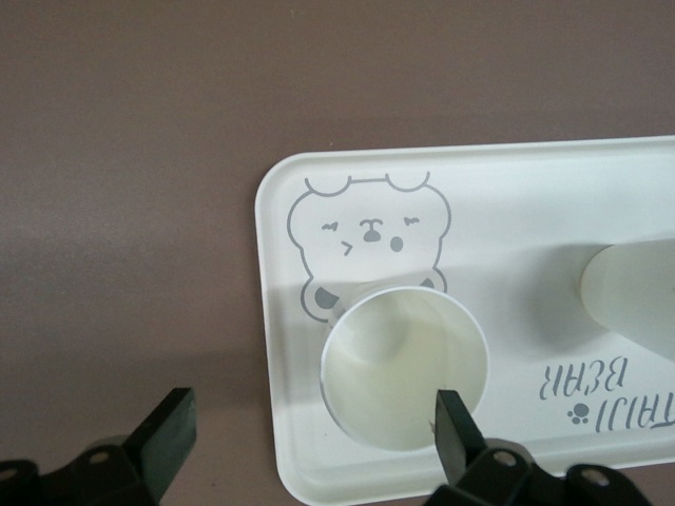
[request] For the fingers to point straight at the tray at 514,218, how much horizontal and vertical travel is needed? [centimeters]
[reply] 12.3 centimeters right; 7.8 centimeters up
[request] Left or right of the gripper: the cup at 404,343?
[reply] Right
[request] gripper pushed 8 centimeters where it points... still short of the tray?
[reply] Yes
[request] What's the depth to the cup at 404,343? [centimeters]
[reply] About 26.4 centimeters
